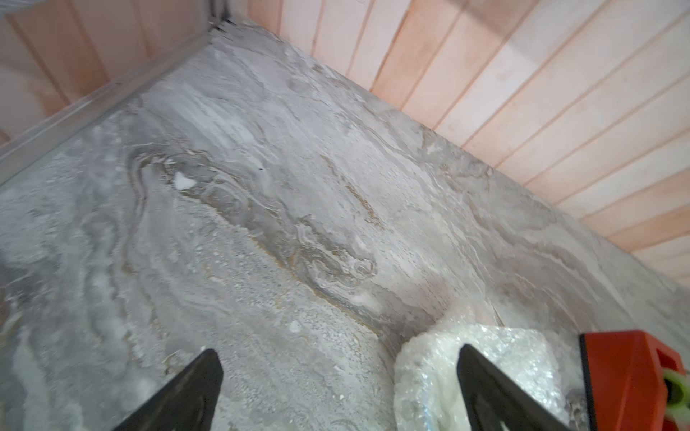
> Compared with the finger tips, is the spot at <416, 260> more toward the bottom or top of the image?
top
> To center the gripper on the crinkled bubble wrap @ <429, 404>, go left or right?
right
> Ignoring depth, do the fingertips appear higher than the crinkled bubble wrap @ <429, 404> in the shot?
yes
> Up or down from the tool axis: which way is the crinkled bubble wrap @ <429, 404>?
down
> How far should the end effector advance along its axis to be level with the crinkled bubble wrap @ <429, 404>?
3.9 cm
